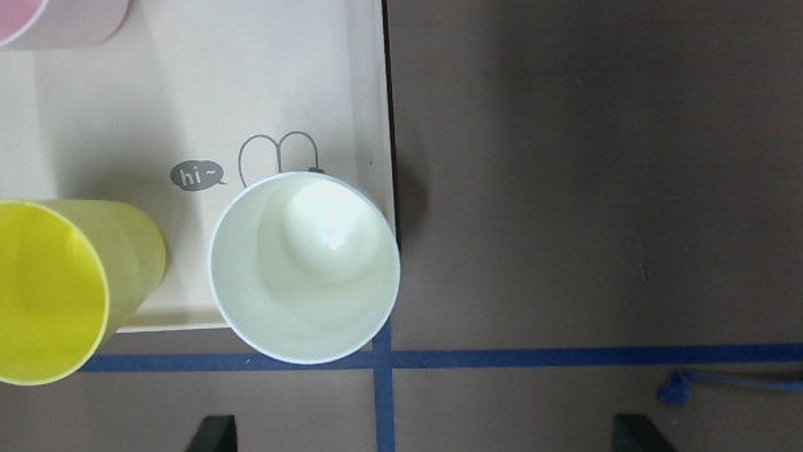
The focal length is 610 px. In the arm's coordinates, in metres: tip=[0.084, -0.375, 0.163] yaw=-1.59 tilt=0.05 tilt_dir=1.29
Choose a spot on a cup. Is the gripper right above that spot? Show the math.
Cup: pixel (53, 271)
Going straight down, the gripper lands at: (423, 281)
Offset right in the image ~ -0.186 m
Offset up in the image ~ 0.014 m
Image right, in the arm's axes = (cos(yaw), sin(yaw)) = (cos(-1.59), sin(-1.59)) = (-0.019, -1.000)
Image up, in the arm's axes = (-sin(yaw), cos(yaw)) = (1.000, -0.019)
Move = offset right * image right + offset up * image up = -0.186 * (-0.019, -1.000) + 0.014 * (1.000, -0.019) = (0.018, 0.186) m
Goal = tip + move = (0.084, -0.375) + (0.018, 0.186) = (0.102, -0.189) m
Distance to move = sqrt(0.018**2 + 0.186**2) = 0.187 m
Lined up (within 0.02 m)? 0.187 >= 0.02, so no
